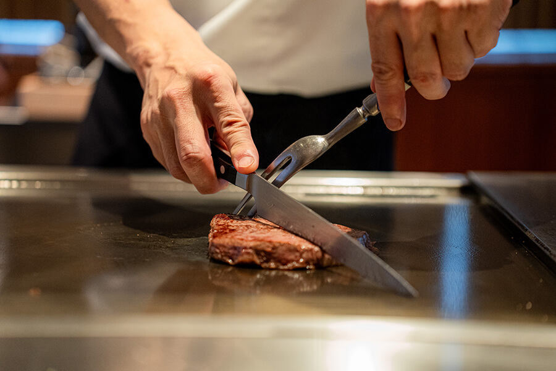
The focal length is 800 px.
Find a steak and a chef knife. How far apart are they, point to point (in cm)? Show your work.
Steak: at (269, 243), depth ≈ 68.4 cm
Chef knife: at (311, 226), depth ≈ 70.1 cm
Gap across the image ≈ 4.0 cm
Depth gap = 70.1 - 68.4 = 1.7 cm
Distance = sqrt(gap across the image^2 + depth gap^2) = sqrt(4.0^2 + 1.7^2) = 4.3 cm
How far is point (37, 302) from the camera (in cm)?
60.9
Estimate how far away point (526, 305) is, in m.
0.61
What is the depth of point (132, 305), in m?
0.60
